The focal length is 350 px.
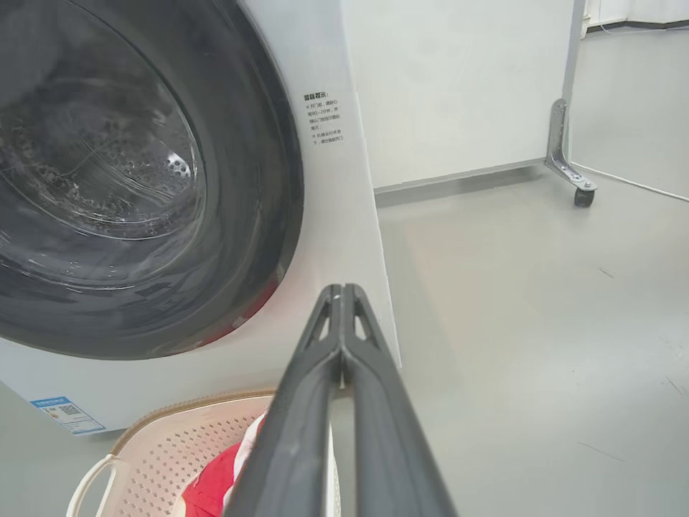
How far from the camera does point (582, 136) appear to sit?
1.319m

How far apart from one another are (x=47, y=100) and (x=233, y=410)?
0.417m

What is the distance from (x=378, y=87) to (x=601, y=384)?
0.815m

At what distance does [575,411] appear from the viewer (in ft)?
1.675

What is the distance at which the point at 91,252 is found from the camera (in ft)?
1.448

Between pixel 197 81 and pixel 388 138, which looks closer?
pixel 197 81

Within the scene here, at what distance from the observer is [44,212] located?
0.429m

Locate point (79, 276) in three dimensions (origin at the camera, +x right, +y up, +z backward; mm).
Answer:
(-321, -22, -436)

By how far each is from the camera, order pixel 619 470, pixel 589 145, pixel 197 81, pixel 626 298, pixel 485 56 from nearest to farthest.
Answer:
pixel 197 81 → pixel 619 470 → pixel 626 298 → pixel 485 56 → pixel 589 145

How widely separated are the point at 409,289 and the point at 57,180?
654 mm

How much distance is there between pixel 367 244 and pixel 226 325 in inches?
8.02

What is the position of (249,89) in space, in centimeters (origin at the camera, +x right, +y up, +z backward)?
(-8.2, 14.6, -32.2)

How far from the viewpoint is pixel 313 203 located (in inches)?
15.95

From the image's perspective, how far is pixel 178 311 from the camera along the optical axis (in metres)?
0.432

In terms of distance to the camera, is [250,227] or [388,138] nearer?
[250,227]

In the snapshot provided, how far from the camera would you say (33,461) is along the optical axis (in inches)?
25.78

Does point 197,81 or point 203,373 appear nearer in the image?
point 197,81

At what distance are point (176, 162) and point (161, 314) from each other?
0.180 meters

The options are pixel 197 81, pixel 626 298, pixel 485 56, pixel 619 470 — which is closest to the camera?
pixel 197 81

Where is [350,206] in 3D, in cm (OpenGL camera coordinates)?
(0.7, 5.9, -41.5)

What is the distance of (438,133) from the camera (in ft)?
3.285

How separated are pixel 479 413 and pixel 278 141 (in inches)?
19.38

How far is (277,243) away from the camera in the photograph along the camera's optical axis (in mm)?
401
